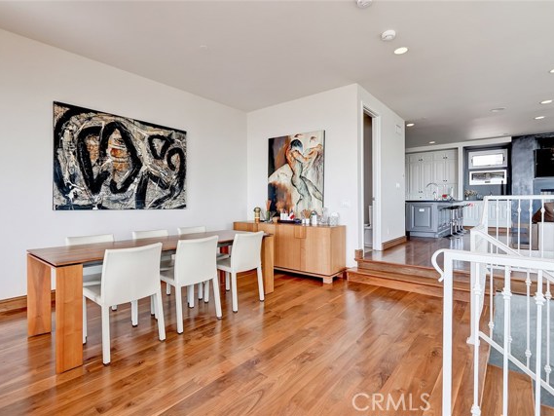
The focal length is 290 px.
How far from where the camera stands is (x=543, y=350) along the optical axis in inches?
121

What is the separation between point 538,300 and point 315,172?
3.64m

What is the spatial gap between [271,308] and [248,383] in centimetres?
130

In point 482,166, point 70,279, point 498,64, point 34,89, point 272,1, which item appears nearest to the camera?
point 70,279

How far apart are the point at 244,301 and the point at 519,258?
2.72m

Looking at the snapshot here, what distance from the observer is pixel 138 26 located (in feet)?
9.37

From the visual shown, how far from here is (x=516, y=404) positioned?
70.0 inches

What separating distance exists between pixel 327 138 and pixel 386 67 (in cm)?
126

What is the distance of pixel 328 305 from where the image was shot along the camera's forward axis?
325 centimetres

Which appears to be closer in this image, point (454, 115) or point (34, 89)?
point (34, 89)

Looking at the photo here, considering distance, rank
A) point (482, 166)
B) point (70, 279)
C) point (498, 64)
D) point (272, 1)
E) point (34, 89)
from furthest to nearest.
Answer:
point (482, 166) → point (498, 64) → point (34, 89) → point (272, 1) → point (70, 279)

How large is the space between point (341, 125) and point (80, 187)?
363cm

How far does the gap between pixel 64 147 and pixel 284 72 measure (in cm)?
284

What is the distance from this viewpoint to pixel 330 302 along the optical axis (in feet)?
11.0

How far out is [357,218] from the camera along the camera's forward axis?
4338mm

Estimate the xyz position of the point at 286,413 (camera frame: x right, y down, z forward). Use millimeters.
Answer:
(55, 1145, 1604)

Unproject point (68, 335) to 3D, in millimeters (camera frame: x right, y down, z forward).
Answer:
(-1461, 894, 2020)

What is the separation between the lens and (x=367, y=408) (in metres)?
1.65

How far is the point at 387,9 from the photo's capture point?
2594 mm

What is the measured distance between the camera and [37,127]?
3153mm

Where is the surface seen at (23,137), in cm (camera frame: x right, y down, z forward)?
(-269, -75, 306)

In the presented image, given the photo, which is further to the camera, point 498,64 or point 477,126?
point 477,126

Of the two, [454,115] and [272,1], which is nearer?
[272,1]
